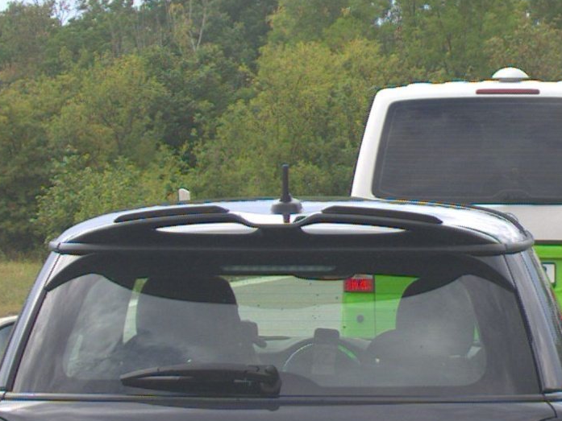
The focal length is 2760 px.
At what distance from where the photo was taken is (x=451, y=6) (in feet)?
240

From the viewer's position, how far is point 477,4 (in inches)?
2882

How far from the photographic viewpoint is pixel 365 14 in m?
72.2

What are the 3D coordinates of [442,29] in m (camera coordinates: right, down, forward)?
(4.15, -4.66, 71.15)

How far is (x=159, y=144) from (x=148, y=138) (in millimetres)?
543

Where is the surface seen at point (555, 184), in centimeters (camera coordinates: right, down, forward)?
(169, -16, 1695)

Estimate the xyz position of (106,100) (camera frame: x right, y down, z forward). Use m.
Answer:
(-4.30, -2.69, 68.17)

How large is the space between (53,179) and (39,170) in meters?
0.81

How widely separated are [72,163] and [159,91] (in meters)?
8.58

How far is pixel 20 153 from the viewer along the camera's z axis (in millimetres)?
61326

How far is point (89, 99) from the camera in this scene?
61.7m

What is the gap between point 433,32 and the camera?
2887 inches

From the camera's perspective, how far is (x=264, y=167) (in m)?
53.7

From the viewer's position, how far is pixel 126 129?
62.5m

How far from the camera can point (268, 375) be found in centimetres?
744
